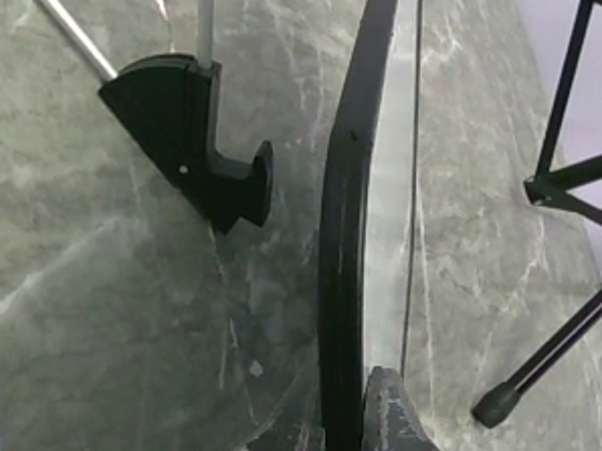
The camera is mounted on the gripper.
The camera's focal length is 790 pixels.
Operator: The surface at (275, 106) further away than the surface at (35, 251)?
Robot: yes
Operator: Compute the depth of the surface at (334, 13) in camera coordinates. Report lengths in inches. Roughly is fine. Reply in plain English.
Robot: Depth: 19 inches.
Operator: If you measured from the camera, would the surface at (310, 21) or the surface at (114, 253) be closer? Reply in plain English.
Robot: It looks like the surface at (114, 253) is nearer.
Operator: What's the distance to the surface at (449, 409) from the camera position (inches)? Roughly is fine. Reply in plain English.
Robot: Estimated at 17 inches.
Operator: What is the distance between the camera and the surface at (320, 158) (inches)? Roughly is fine. Reply in plain English.
Robot: It's about 16 inches away.
